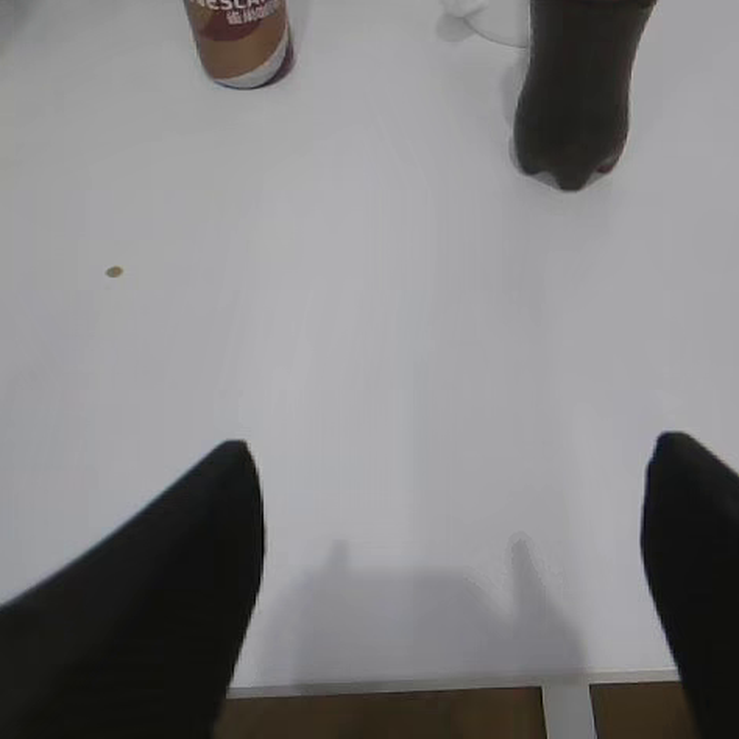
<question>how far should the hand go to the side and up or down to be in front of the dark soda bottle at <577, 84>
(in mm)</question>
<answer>right: 60 millimeters; up: 32 millimeters</answer>
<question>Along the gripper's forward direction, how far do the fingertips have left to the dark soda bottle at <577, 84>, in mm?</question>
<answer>around 269 millimeters</answer>
